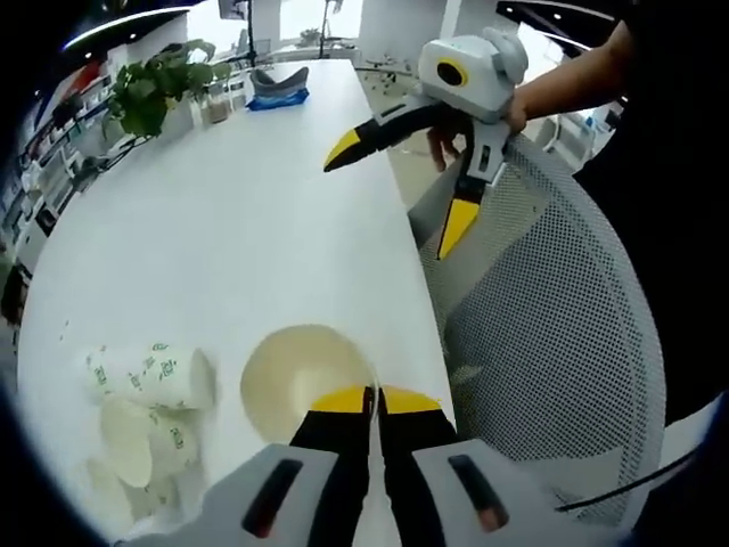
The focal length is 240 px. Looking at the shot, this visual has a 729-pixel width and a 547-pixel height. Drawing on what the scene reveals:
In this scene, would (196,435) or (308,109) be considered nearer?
(196,435)

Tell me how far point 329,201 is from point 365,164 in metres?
0.11

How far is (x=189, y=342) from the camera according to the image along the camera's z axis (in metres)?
0.19

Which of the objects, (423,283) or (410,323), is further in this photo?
(423,283)

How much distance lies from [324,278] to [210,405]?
175mm

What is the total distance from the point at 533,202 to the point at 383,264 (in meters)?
0.17

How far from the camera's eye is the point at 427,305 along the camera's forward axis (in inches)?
9.67

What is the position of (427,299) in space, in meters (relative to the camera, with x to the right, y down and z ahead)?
(0.061, 0.028, 0.250)

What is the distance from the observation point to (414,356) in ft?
0.70

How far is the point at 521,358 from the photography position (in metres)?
0.19

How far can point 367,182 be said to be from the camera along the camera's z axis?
1.137 feet

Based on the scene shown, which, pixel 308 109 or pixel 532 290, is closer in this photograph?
pixel 532 290

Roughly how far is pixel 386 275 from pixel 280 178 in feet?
0.75

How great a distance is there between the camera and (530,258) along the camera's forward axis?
0.19m

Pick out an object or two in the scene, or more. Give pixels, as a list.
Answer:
- upright white paper cup [299, 374]
- grey mesh chair [547, 331]
- potted plant [154, 86]

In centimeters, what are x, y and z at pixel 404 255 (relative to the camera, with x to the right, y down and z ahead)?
(4.0, -2.0, 27.7)

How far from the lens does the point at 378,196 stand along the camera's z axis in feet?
1.09

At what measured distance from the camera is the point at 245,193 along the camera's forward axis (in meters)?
0.31
